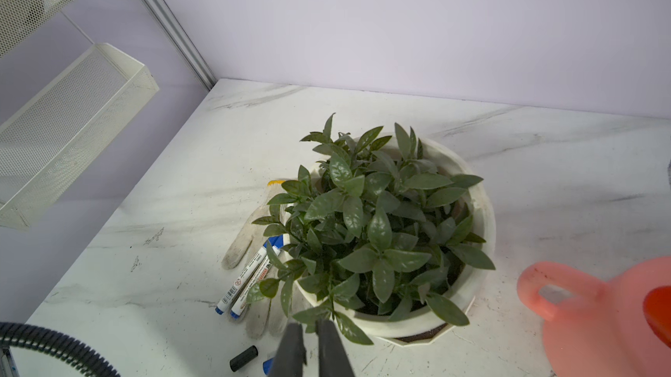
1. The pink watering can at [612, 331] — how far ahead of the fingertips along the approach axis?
~1.6 in
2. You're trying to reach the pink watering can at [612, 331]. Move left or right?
right
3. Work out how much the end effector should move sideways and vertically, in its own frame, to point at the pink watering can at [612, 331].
7.4 in to the right, 2.3 in down
